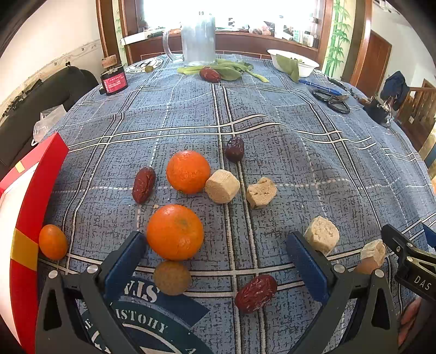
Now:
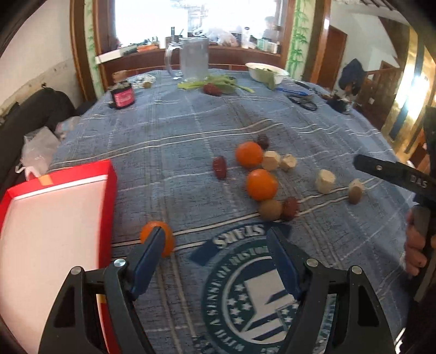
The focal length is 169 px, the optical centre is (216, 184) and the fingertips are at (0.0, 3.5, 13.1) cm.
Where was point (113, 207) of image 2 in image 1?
[45, 208]
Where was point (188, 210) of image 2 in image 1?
[91, 236]
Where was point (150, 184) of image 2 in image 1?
[78, 191]
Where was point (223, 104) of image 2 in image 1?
[208, 92]
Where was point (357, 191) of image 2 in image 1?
[368, 269]
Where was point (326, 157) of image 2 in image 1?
[341, 191]
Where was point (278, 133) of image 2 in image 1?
[269, 138]
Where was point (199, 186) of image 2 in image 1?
[111, 208]
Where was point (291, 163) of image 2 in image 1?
[262, 197]
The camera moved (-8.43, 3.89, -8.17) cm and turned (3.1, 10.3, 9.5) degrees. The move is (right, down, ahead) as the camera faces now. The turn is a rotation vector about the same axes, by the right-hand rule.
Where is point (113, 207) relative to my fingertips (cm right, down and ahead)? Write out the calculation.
Same point in image 1: (45, 208)
Lens distortion: too large to triangulate
Depth by eye ≈ 15.0 cm
Right of the camera ≈ -10.7 cm
Down from the camera ≈ 2.4 cm
From the fingertips = (right, down, depth) − fingertips = (-10.7, 2.4, 15.0) − (0.0, 3.5, 13.1) = (-10.7, -1.1, 1.9) cm
Between the fingers? no
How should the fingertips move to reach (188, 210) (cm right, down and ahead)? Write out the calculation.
Same point in image 1: (91, 236)
Lens distortion: too large to triangulate
Depth by eye ≈ 16.5 cm
Right of the camera = (x − centre x) × depth ÷ focal length = (188 − 216) × 16.5 ÷ 169 = -2.7 cm
Down from the camera = (y − centre y) × depth ÷ focal length = (210 − 184) × 16.5 ÷ 169 = 2.5 cm
From the fingertips = (right, down, depth) − fingertips = (-2.7, 2.5, 16.5) − (0.0, 3.5, 13.1) = (-2.7, -1.0, 3.4) cm
Between the fingers? no
